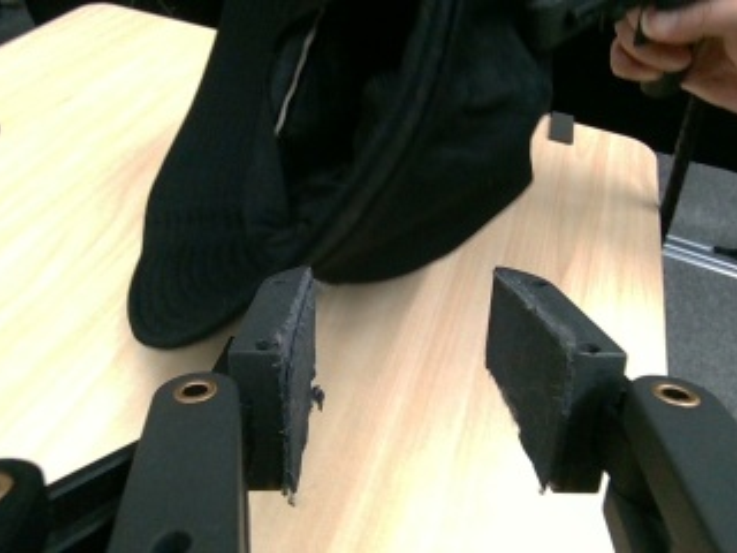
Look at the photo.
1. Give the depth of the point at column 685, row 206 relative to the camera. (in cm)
145.8
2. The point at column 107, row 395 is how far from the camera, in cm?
25.1
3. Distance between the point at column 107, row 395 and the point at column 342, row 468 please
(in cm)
12.5
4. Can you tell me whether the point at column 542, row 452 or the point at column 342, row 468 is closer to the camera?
point at column 542, row 452
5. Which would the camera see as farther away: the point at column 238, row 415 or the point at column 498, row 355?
point at column 498, row 355
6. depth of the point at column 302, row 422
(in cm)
8.9
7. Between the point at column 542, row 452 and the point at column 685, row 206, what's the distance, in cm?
165.5
